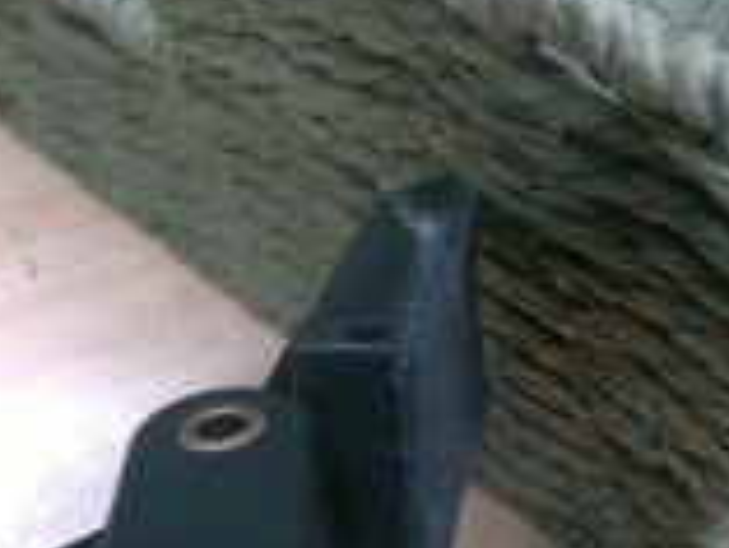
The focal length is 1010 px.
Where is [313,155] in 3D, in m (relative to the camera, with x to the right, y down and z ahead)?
(-0.006, -0.014, 0.125)

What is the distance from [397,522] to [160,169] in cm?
11.2

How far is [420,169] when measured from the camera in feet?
0.337

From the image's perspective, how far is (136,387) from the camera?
192 mm

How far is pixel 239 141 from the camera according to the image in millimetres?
142

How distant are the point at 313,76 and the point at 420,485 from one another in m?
0.046

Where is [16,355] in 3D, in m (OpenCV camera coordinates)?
(-0.061, 0.014, 0.198)

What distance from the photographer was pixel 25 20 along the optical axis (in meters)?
0.176

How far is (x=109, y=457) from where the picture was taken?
187 millimetres

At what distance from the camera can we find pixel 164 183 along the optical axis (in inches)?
7.17

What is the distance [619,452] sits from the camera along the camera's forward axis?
12.0 centimetres

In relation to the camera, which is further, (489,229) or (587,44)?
(489,229)

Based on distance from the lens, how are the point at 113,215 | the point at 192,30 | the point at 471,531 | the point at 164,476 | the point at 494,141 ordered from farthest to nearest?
the point at 113,215, the point at 471,531, the point at 192,30, the point at 494,141, the point at 164,476

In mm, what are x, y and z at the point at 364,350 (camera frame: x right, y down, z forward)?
(0, 5, 74)

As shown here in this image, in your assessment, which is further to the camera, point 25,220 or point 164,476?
point 25,220

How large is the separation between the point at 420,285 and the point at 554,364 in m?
0.039

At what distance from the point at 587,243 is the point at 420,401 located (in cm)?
2.3

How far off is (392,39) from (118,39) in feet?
0.218

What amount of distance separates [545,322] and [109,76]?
0.090 m

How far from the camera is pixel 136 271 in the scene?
0.670 feet

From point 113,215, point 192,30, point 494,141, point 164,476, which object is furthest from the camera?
point 113,215

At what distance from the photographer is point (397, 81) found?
3.75 inches
